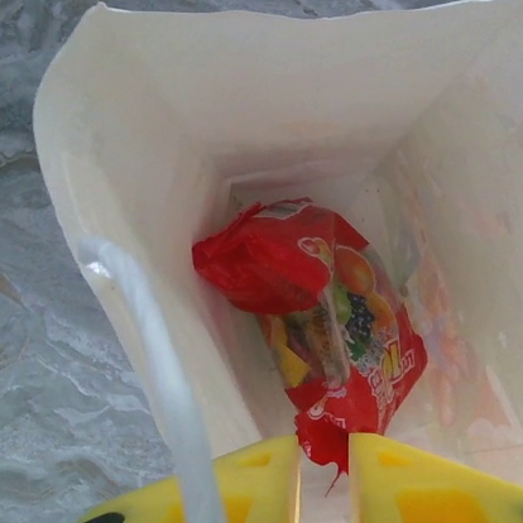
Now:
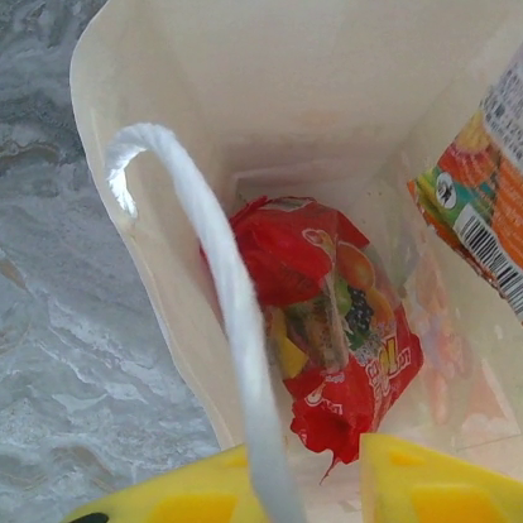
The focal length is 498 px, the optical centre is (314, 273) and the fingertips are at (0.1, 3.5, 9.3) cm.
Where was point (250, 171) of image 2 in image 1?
[243, 175]
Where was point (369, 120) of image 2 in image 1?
[362, 126]
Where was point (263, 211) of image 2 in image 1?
[257, 220]
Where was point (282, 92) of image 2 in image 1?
[267, 106]
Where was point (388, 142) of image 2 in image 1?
[384, 142]
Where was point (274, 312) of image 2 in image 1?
[273, 321]
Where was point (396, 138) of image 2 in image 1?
[391, 138]
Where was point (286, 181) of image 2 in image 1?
[281, 182]
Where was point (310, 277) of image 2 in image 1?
[307, 290]
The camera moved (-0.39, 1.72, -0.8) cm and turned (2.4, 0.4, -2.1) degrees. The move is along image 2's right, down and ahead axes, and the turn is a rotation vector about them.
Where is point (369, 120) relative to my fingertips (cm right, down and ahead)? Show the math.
In image 1: (362, 126)
Lens distortion: small
With the camera's turn undone = (362, 126) rotated by (-2.4, -0.4, 2.1) degrees = (363, 150)
Shift in y = 150 - 120 = 30 px
Pixels from centre = 150 - 273 = -123 px
Depth = (focal length * move down - pixels from centre * move ahead) / shift = (498 * 1.72 - (-123) * (-0.8)) / 30 = (856.56 - 98.4) / 30 = 758.16 / 30 = 25.3 cm
Right of the camera = (x - centre x) * depth / focal length = (369 - 314) * 25.3 / 498 = 2.8 cm
Down from the camera = (y - centre y) * depth / focal length = (120 - 273) * 25.3 / 498 = -7.8 cm
Offset = (right, down, depth) - fingertips = (2.8, -7.8, 25.3) - (0.1, 3.5, 9.3) = (2.7, -11.3, 16.0) cm
Between the fingers? no
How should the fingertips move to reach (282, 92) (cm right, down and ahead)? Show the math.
In image 1: (267, 106)
Lens distortion: small
With the camera's turn undone = (267, 106) rotated by (-2.4, -0.4, 2.1) degrees = (270, 127)
Shift in y = 127 - 92 = 35 px
Pixels from centre = 127 - 273 = -146 px
Depth = (focal length * move down - pixels from centre * move ahead) / shift = (498 * 1.72 - (-146) * (-0.8)) / 35 = (856.56 - 116.8) / 35 = 739.76 / 35 = 21.1 cm
Right of the camera = (x - centre x) * depth / focal length = (282 - 314) * 21.1 / 498 = -1.4 cm
Down from the camera = (y - centre y) * depth / focal length = (92 - 273) * 21.1 / 498 = -7.7 cm
Offset = (right, down, depth) - fingertips = (-1.4, -7.7, 21.1) - (0.1, 3.5, 9.3) = (-1.5, -11.2, 11.8) cm
Between the fingers? no
